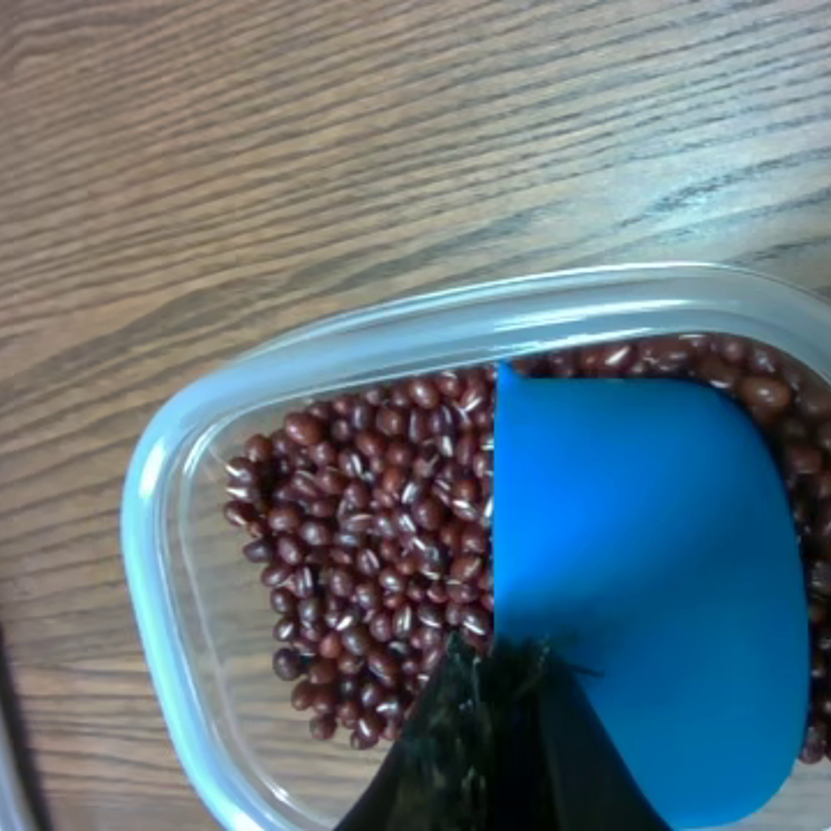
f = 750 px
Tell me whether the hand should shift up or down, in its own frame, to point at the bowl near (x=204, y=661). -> Down
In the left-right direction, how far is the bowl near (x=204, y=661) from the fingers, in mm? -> Left 71 millimetres
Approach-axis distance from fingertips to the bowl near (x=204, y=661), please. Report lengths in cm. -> Around 5.4 centimetres
